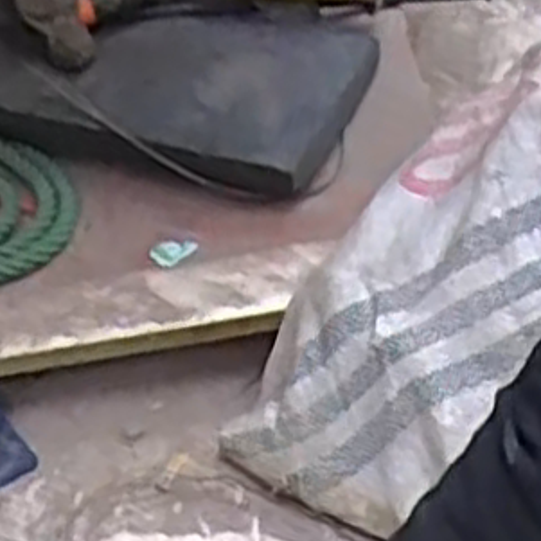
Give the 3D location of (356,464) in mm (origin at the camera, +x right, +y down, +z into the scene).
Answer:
(52, 117, 745)

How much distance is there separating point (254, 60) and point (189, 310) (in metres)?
0.214

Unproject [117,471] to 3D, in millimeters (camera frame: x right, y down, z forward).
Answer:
(-101, 134, 823)

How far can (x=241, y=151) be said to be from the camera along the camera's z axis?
2.752 feet

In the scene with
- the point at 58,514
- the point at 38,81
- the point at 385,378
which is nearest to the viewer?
the point at 385,378

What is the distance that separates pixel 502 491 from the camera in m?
0.332

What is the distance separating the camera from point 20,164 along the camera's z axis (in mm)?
906

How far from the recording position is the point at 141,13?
0.965 meters

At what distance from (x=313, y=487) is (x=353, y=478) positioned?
32 mm

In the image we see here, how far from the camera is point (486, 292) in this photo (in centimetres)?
74.1

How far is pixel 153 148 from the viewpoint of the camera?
0.866 m

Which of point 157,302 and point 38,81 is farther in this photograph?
point 38,81

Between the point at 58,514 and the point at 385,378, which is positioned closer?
the point at 385,378

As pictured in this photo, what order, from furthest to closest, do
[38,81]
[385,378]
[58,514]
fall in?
[38,81] → [58,514] → [385,378]

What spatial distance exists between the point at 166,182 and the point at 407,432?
10.27 inches

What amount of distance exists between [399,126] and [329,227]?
14.5 cm

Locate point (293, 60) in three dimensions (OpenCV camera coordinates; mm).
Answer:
(17, -152, 909)

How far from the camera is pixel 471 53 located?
1.065m

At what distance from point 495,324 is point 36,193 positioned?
13.81 inches

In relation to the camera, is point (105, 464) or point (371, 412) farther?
point (105, 464)

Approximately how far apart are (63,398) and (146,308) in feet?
0.314

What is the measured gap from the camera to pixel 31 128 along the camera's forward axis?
2.956 feet

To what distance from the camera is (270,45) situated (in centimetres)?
93.5
